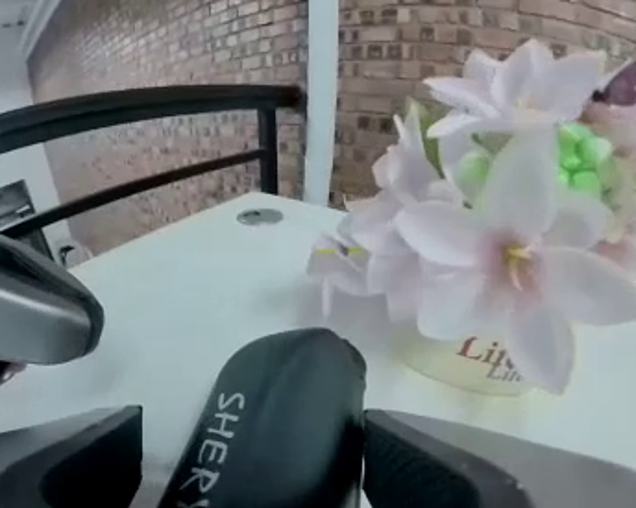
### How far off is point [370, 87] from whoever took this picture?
898mm

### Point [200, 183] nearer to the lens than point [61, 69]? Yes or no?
yes

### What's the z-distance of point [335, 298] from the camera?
238mm

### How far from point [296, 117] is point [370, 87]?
311mm

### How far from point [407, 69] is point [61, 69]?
3523mm

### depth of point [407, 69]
819mm

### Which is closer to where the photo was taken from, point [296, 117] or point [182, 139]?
point [296, 117]

